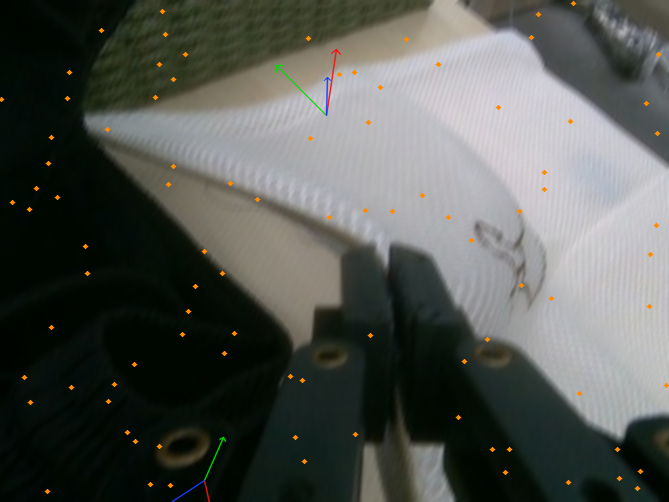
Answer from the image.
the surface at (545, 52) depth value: 181.0 cm.
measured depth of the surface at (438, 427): 7.8 cm.
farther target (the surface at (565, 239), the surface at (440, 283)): The surface at (565, 239).
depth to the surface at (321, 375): 6.6 cm.
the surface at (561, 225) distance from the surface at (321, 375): 29.1 cm.
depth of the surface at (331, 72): 34.6 cm.
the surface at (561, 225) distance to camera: 30.8 cm.
